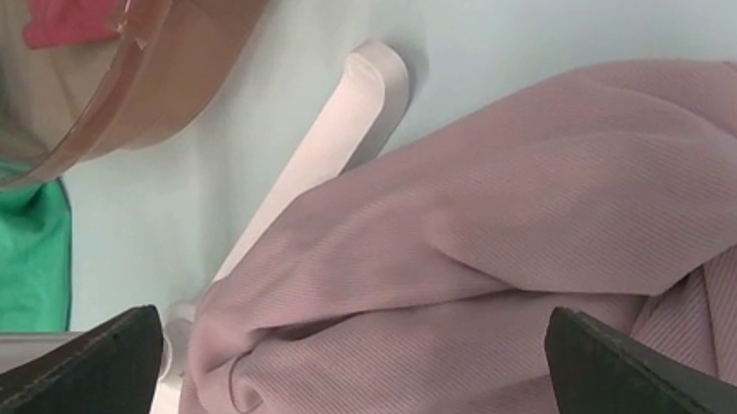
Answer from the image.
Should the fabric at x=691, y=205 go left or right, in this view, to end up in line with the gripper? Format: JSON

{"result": "left"}

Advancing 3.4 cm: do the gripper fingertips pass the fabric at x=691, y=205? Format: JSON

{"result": false}

